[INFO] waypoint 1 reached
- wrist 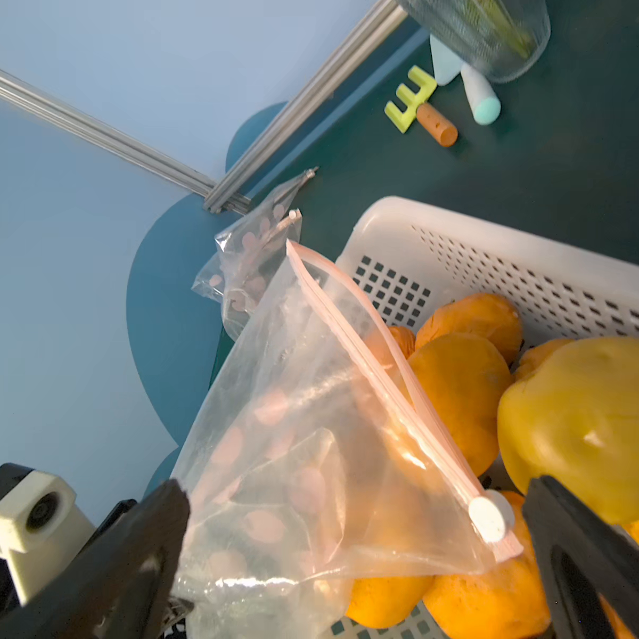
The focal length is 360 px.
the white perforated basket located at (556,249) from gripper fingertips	14.9 cm.
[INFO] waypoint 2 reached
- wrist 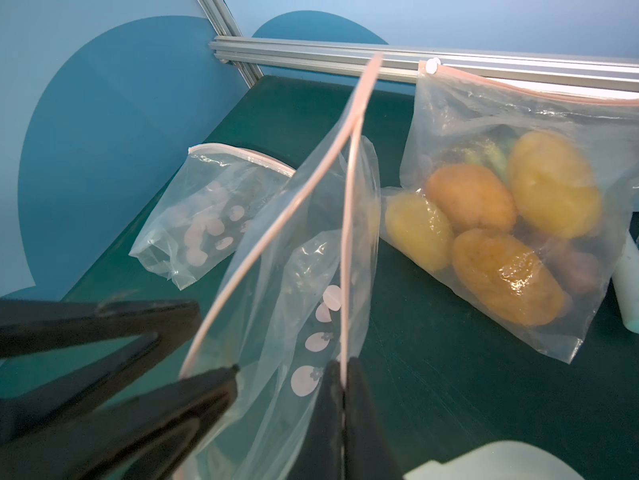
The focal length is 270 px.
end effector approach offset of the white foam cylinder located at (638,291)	11.0 cm.
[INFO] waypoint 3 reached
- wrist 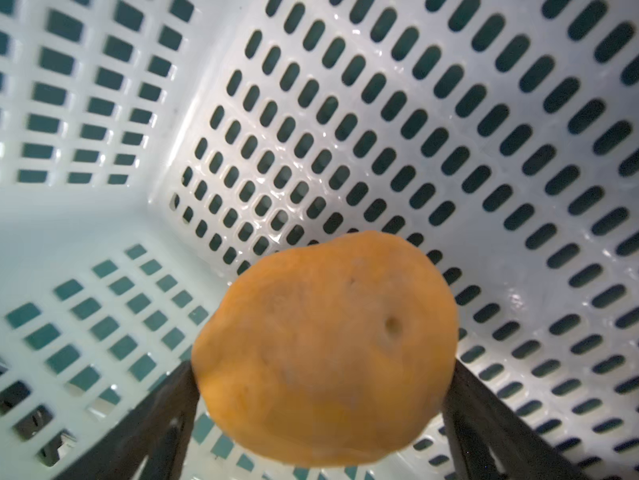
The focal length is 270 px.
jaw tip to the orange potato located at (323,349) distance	2.9 cm.
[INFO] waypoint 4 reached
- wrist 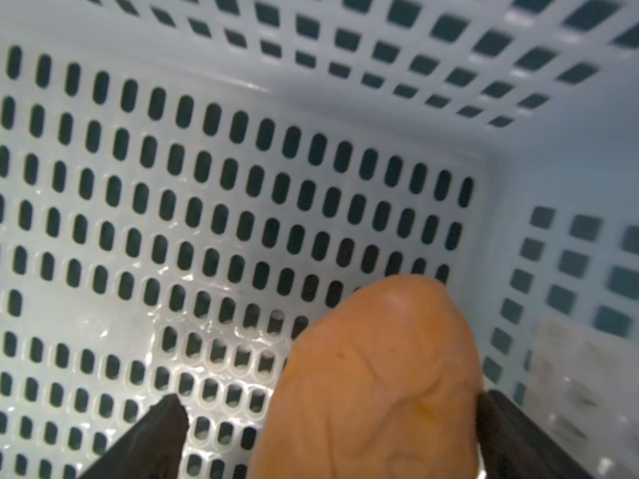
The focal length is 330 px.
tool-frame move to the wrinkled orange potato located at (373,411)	Right by 1.2 cm; up by 1.2 cm; back by 0.6 cm.
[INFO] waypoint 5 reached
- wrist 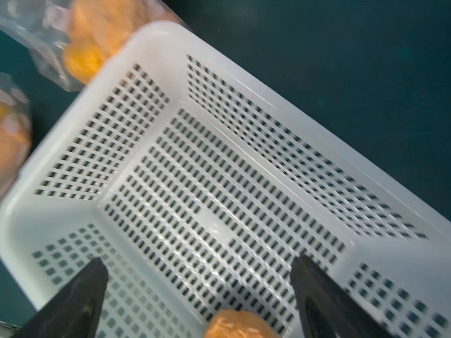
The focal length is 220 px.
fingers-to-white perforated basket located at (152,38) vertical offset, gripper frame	Up by 8.3 cm.
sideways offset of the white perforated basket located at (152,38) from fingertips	Left by 4.5 cm.
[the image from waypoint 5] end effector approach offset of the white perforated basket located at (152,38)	18.8 cm.
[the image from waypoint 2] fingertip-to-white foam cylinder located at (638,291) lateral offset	Right by 24.0 cm.
